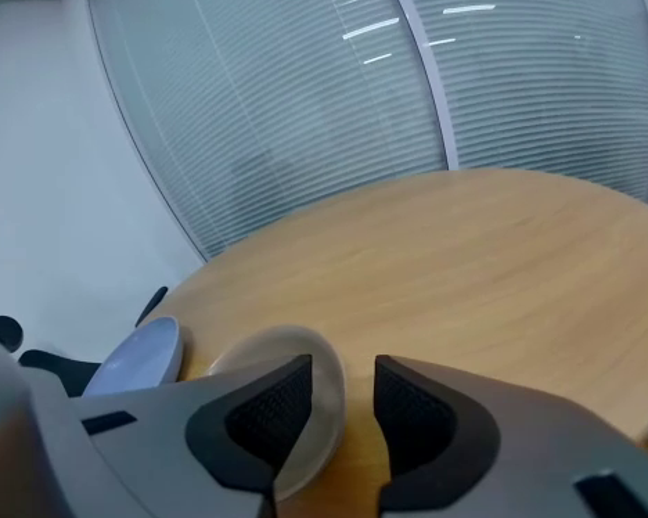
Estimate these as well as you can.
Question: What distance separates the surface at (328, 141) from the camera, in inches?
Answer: Approximately 22 inches.

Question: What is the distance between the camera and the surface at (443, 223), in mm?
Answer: Approximately 234 millimetres.

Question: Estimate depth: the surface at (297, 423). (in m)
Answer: Approximately 0.08 metres.

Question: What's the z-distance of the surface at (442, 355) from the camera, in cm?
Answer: Approximately 12 centimetres.

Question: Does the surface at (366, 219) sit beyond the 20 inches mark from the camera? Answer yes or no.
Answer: No.

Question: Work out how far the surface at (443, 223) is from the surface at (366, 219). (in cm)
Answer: Approximately 13 centimetres.

